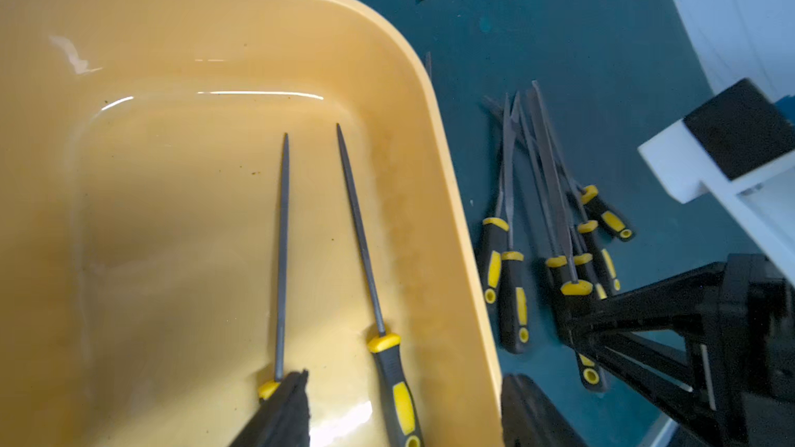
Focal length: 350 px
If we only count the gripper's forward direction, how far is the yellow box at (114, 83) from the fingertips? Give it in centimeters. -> 9.7 cm
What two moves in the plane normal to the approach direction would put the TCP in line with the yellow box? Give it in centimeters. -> Left: 13.1 cm, up: 6.1 cm
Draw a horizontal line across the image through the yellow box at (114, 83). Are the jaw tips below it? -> Yes
